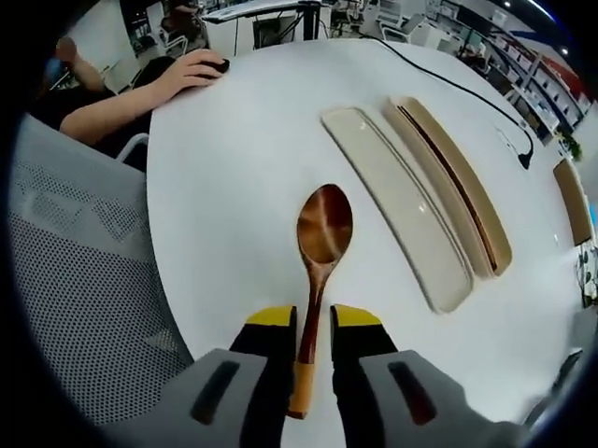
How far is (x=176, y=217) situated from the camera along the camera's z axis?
15.4 centimetres

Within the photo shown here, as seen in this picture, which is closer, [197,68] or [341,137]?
[341,137]

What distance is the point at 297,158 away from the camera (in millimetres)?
181

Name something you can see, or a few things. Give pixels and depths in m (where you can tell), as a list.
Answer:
- mouse [220, 66]: 0.246 m
- white table [224, 187]: 0.168 m
- grey mesh chair [75, 280]
- wooden spoon [324, 224]: 0.148 m

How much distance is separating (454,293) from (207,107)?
1.187 ft

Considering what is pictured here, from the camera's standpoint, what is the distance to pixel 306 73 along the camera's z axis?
10.12 inches

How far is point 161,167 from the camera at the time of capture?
179 mm

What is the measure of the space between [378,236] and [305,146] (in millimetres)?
111

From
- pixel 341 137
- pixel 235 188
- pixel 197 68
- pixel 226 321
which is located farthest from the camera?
pixel 197 68

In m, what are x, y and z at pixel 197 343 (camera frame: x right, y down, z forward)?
(-0.087, 0.098, 0.113)

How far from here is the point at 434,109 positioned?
0.779 ft

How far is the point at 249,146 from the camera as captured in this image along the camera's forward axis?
0.188 m

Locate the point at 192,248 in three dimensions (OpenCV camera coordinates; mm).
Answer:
(-98, 25, 144)

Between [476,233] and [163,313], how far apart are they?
12.05 inches

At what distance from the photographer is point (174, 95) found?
24.9 cm

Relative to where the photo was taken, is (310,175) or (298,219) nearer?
(298,219)

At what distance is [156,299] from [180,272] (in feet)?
0.176

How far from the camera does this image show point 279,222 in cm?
15.5
